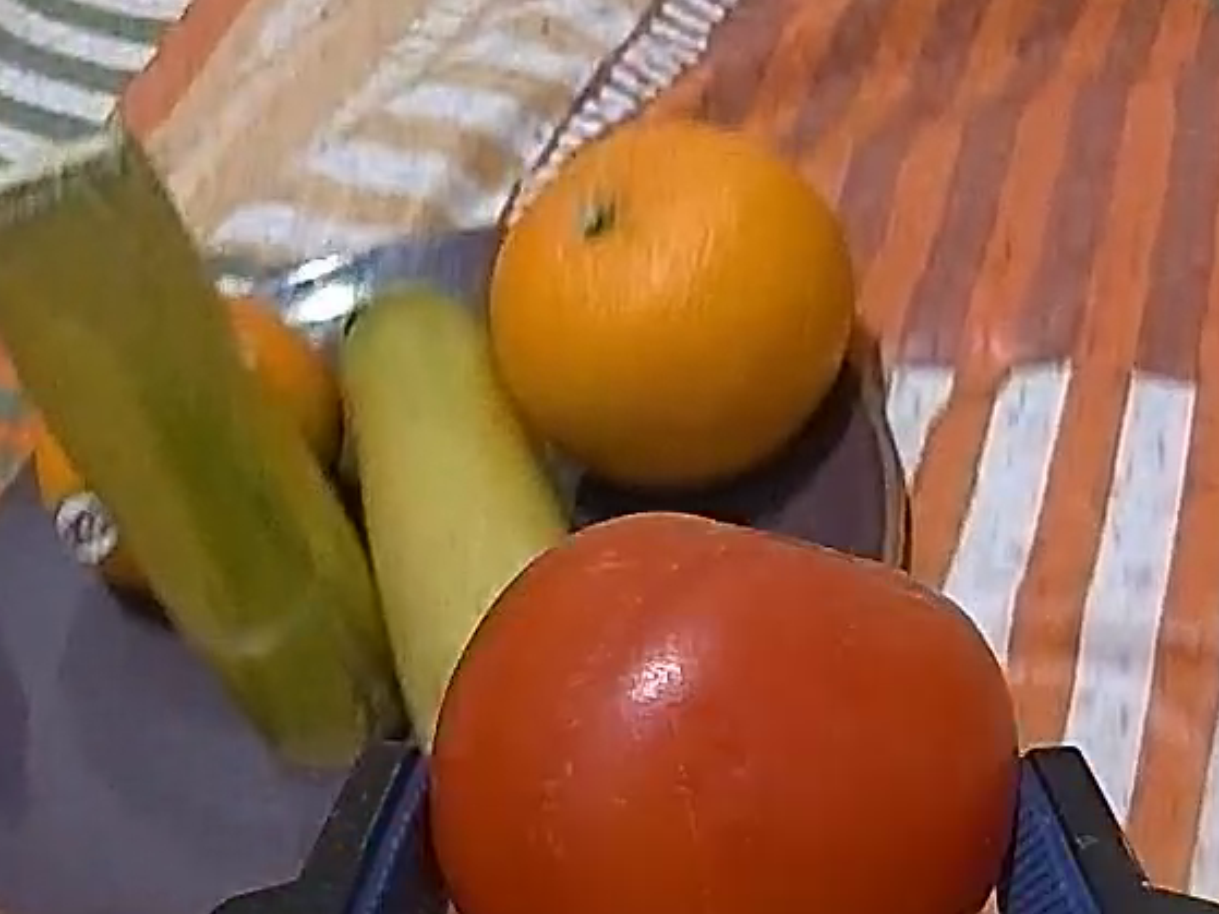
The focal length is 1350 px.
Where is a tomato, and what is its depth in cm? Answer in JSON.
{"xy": [720, 758], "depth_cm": 10.1}
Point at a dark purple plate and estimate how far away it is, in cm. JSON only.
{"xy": [101, 797], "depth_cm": 22.3}
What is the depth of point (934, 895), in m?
0.11
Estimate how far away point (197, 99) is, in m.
0.41
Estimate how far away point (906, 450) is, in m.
0.25
